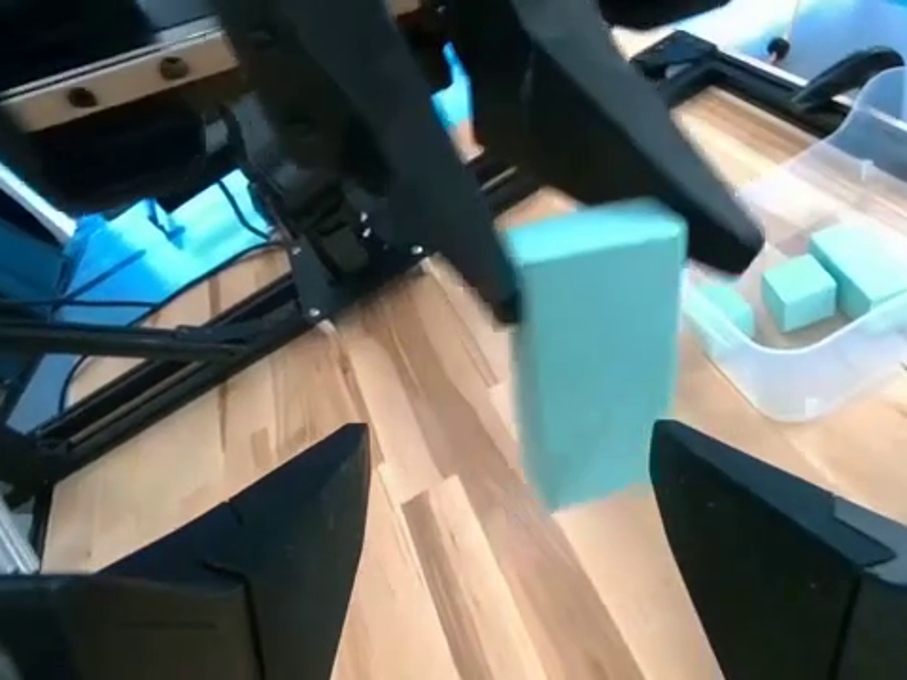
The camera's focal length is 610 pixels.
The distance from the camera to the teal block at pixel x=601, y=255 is 10.9 centimetres.
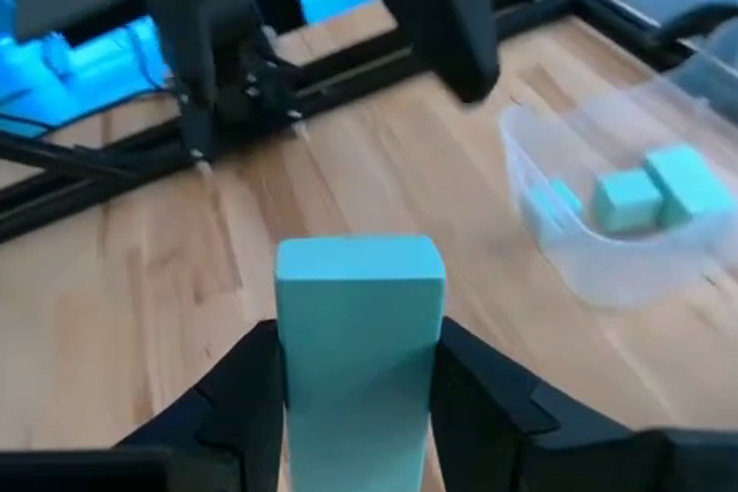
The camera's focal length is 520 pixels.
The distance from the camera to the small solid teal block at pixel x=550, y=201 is 32.6 centimetres.
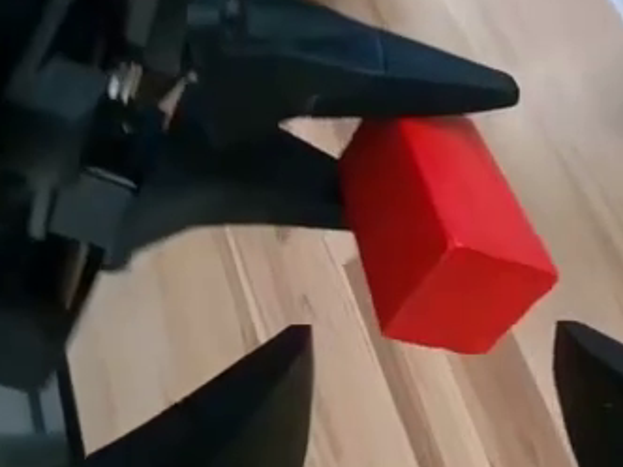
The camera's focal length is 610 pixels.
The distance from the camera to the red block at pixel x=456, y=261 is 11.0 centimetres.
